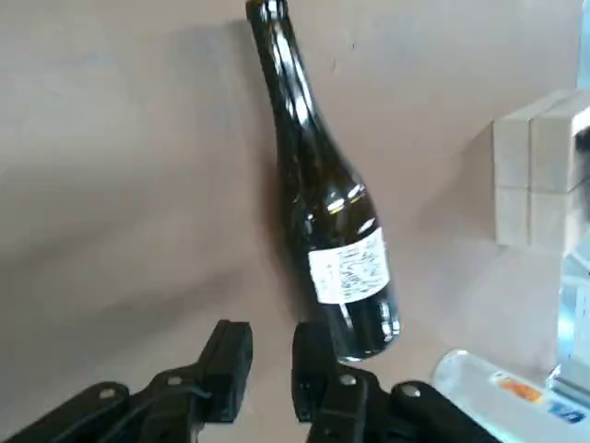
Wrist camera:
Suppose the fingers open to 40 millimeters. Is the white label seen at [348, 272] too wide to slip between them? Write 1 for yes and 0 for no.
1
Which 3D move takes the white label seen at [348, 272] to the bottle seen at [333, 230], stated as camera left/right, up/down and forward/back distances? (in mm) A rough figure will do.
13 millimeters left, then 33 millimeters up, then 7 millimeters back.
